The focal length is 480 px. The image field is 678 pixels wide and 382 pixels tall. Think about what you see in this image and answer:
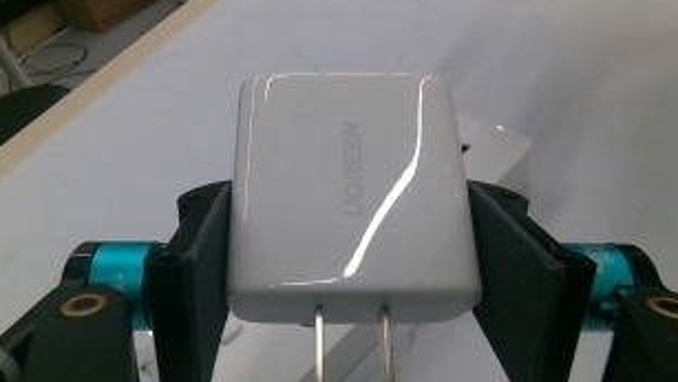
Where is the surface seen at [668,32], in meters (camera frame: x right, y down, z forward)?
(0.245, -0.118, 0.380)

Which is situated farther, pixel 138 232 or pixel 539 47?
pixel 539 47

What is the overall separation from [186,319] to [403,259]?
0.038 meters

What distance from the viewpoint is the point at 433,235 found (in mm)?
89

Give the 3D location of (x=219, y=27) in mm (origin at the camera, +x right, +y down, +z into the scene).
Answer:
(-130, -176, 519)

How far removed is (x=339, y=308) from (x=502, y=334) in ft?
0.096

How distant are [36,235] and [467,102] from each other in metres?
0.320

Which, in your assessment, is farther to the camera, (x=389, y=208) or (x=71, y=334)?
(x=389, y=208)

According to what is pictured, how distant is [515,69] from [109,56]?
2140 mm

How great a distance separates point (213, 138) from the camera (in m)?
0.371

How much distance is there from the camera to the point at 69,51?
220.9 centimetres

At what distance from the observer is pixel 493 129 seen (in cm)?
28.2

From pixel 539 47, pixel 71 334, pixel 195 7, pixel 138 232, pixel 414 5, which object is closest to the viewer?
pixel 71 334

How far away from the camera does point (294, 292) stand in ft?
0.276

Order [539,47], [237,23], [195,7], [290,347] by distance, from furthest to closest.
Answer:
[195,7] > [237,23] > [539,47] > [290,347]

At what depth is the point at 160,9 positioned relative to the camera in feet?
7.884

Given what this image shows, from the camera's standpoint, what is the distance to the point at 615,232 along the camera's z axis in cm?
25.6

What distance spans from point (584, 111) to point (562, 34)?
0.105m

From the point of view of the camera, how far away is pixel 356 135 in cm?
9.9

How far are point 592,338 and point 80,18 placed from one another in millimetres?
2694

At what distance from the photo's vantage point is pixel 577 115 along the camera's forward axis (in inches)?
12.83

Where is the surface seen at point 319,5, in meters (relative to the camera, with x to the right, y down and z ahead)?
(-0.022, -0.196, 0.516)

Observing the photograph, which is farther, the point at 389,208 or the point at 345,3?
the point at 345,3
